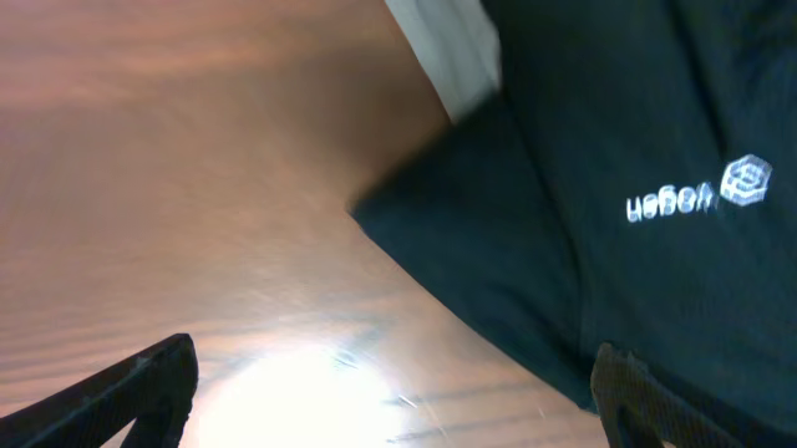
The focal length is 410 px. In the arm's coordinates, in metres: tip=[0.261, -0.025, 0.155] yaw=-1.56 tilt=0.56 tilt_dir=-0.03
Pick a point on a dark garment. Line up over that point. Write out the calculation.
Dark garment: pixel (649, 93)
Spot straight below the gripper: (389, 310)
Offset right in the picture ≈ 0.157 m
Offset up in the picture ≈ 0.131 m
Picture right, in the arm's axes = (cos(yaw), sin(yaw)) = (cos(-1.56), sin(-1.56)) = (0.011, -1.000)
Picture up, in the arm's axes = (-sin(yaw), cos(yaw)) = (1.000, 0.011)
Move = offset right × picture right + offset up × picture up = 0.157 × (0.011, -1.000) + 0.131 × (1.000, 0.011) = (0.133, -0.156) m
New position = tip + move = (0.261, -0.025) + (0.133, -0.156) = (0.394, -0.181) m
Length of the move = √(0.133² + (-0.156)²) = 0.205 m
Lined up already (within 0.02 m)? 0.205 ≥ 0.02, so no
